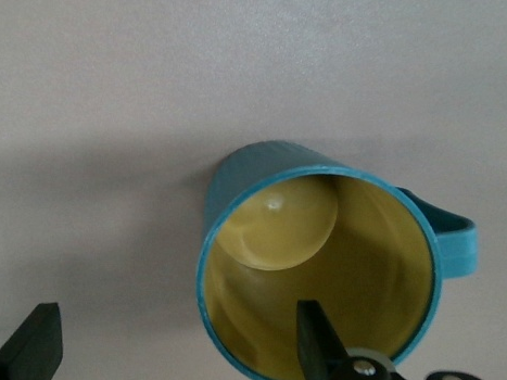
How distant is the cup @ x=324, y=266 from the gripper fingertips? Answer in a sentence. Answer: The Euclidean distance from the gripper fingertips to the cup @ x=324, y=266 is 3.4 inches.
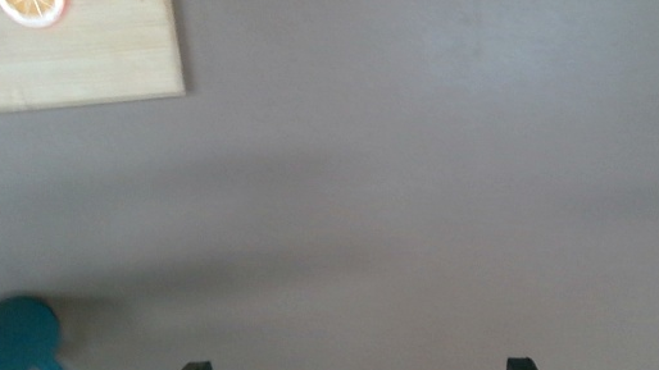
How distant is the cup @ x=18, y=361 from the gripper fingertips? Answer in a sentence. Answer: The Euclidean distance from the gripper fingertips to the cup @ x=18, y=361 is 17.2 inches.
